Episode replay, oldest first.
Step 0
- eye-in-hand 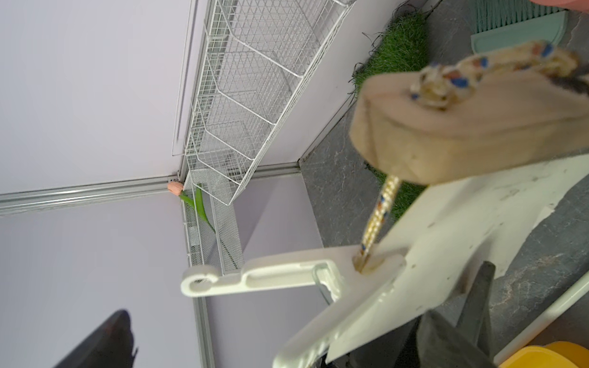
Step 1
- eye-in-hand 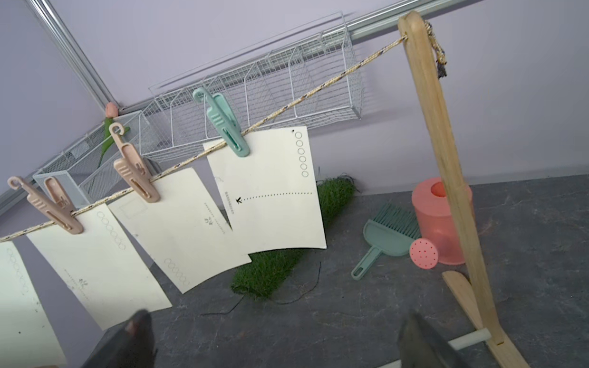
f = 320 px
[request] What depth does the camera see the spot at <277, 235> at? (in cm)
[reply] 35.7 centimeters.
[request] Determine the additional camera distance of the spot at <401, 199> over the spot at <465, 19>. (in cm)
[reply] 23.5 centimeters.
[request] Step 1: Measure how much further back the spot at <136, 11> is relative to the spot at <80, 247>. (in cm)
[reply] 38.9 centimeters.
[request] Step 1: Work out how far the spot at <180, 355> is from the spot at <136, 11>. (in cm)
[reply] 73.8 centimeters.
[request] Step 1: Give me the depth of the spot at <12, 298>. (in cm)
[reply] 33.6 centimeters.
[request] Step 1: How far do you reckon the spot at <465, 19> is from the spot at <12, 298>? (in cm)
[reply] 73.5 centimeters.
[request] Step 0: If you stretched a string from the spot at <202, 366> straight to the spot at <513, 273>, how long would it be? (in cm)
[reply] 69.5 centimeters.
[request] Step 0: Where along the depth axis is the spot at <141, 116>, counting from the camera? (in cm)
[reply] 61.4 centimeters.
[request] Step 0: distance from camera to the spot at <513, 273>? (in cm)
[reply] 51.8 centimeters.
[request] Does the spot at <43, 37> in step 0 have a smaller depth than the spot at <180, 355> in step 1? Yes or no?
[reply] Yes.
